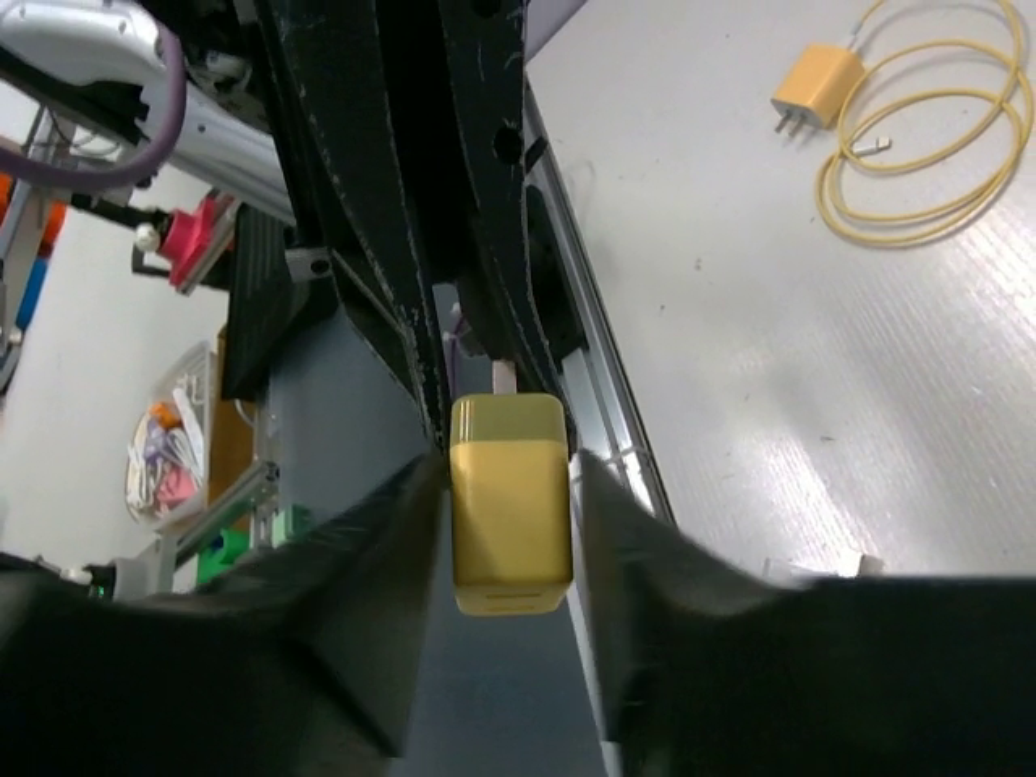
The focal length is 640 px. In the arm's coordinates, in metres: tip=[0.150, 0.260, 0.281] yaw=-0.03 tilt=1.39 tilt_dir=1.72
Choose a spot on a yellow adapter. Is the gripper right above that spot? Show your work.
Yellow adapter: pixel (509, 441)
Where the gripper would land: (508, 464)
Offset right in the picture: about 0.008 m
Offset up in the picture: about 0.002 m
Picture right, in the arm's axes = (cos(yaw), sin(yaw)) = (cos(-0.03), sin(-0.03)) = (1.000, -0.030)
Picture up, in the arm's axes = (-sin(yaw), cos(yaw)) = (0.030, 1.000)
Move = offset right * picture right + offset up * picture up = 0.008 * (1.000, -0.030) + 0.002 * (0.030, 1.000) = (0.008, 0.002) m
New position = tip + move = (0.150, 0.260) + (0.008, 0.002) = (0.158, 0.262) m
Distance to move = sqrt(0.008^2 + 0.002^2) = 0.008 m
Lined up (within 0.02 m)? 0.008 < 0.02, so yes
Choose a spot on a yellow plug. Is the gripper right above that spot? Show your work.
Yellow plug: pixel (826, 73)
Where the gripper would land: (508, 464)
Offset right in the picture: about 0.044 m
Offset up in the picture: about 0.317 m
Picture right, in the arm's axes = (cos(yaw), sin(yaw)) = (cos(-0.03), sin(-0.03)) = (1.000, -0.030)
Picture up, in the arm's axes = (-sin(yaw), cos(yaw)) = (0.030, 1.000)
Move = offset right * picture right + offset up * picture up = 0.044 * (1.000, -0.030) + 0.317 * (0.030, 1.000) = (0.054, 0.316) m
New position = tip + move = (0.150, 0.260) + (0.054, 0.316) = (0.204, 0.576) m
Distance to move = sqrt(0.054^2 + 0.316^2) = 0.321 m
Lined up (within 0.02 m)? 0.321 >= 0.02, so no
